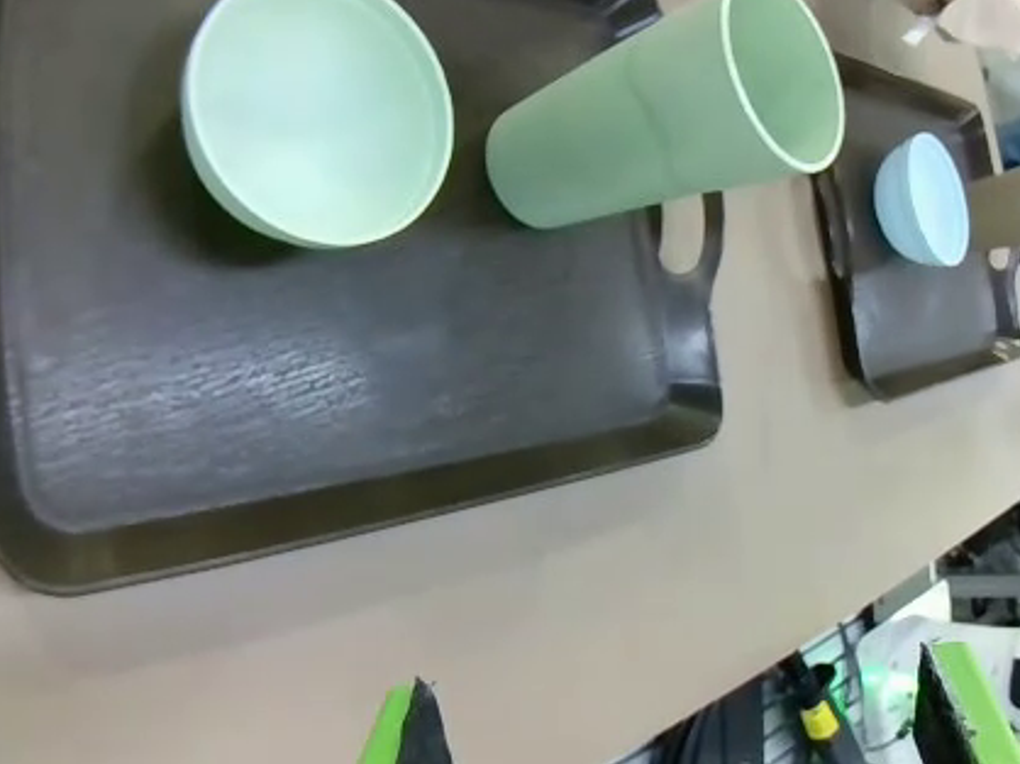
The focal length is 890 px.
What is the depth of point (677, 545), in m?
0.512
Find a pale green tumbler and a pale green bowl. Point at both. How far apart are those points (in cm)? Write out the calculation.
Pale green tumbler: at (657, 135), depth ≈ 35.1 cm
Pale green bowl: at (320, 101), depth ≈ 35.8 cm
Gap in the image plane ≈ 14.6 cm
Depth gap = 35.8 - 35.1 = 0.7 cm
Total distance = sqrt(gap in the image plane^2 + depth gap^2) = sqrt(14.6^2 + 0.7^2) = 14.6 cm
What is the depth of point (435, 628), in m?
0.389
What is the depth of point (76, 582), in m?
0.256
